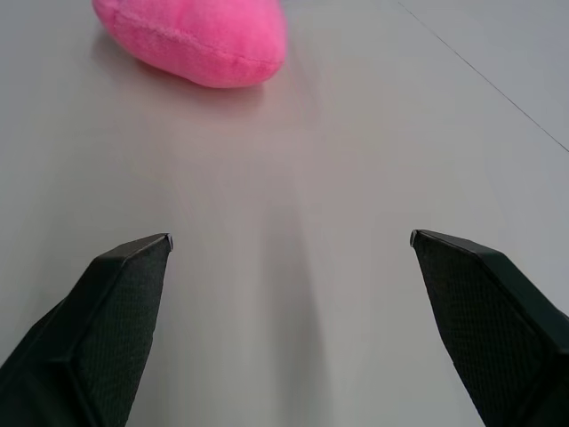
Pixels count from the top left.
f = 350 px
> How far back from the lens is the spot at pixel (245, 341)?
13.5 cm
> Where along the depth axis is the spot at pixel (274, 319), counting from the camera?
14.2 cm
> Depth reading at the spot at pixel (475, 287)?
7.1 cm
